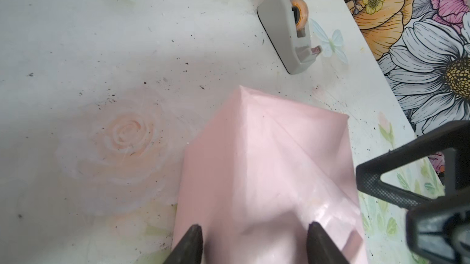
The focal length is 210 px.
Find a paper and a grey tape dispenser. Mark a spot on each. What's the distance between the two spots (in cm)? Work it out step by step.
Paper: at (261, 171), depth: about 9.3 cm
Grey tape dispenser: at (286, 31), depth: about 30.7 cm
Difference in the image plane: about 15.0 cm
Depth difference = 30.7 - 9.3 = 21.4 cm
Straight-line distance = sqrt(difference in the image plane^2 + depth difference^2) = sqrt(15.0^2 + 21.4^2) = 26.1 cm
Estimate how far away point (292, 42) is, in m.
0.307
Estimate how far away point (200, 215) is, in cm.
11.7
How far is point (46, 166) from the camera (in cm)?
15.0
